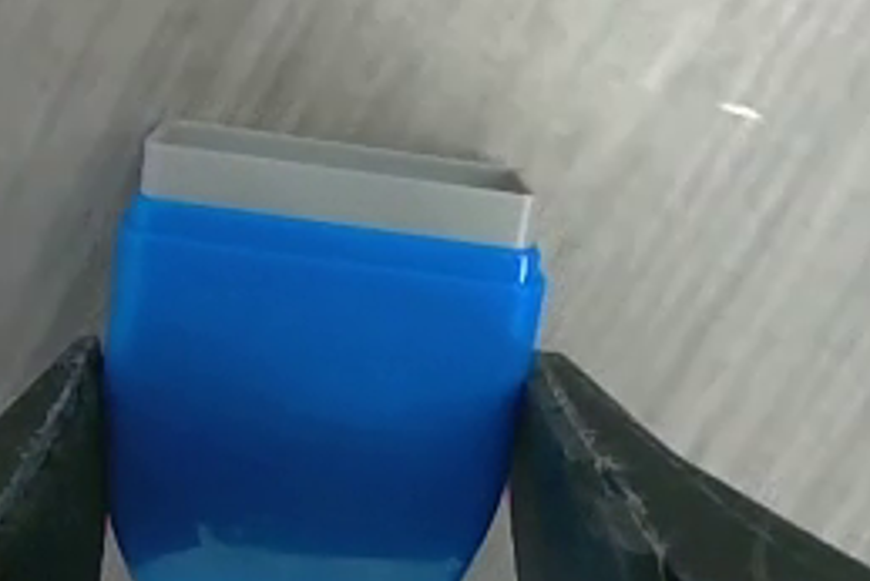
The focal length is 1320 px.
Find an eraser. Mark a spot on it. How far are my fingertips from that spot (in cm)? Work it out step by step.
Where the fingertips would meet: at (326, 377), depth ≈ 14.9 cm
Eraser: at (327, 300), depth ≈ 12.9 cm
Ahead = object depth - fingertip depth = 12.9 - 14.9 = -2.0 cm
Right of the fingertips ≈ 0.1 cm
Down from the fingertips ≈ -1.0 cm
Total distance = √(ahead² + right² + down²) = √((-2.0)² + 0.1² + (-1.0)²) = 2.2 cm
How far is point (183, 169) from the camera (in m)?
0.129
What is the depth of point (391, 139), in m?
0.148
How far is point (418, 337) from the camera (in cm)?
13.0
